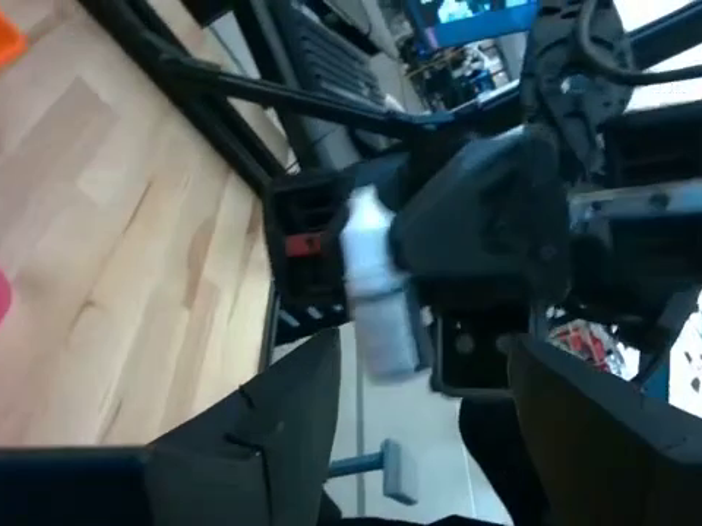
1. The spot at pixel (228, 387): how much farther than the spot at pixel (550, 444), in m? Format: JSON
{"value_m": 0.362}
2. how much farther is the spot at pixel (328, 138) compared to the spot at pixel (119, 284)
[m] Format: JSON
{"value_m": 0.377}
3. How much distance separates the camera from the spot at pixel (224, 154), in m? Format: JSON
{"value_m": 0.580}
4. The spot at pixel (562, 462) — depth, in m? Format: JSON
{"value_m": 0.079}
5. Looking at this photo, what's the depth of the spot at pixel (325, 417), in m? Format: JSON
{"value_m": 0.089}
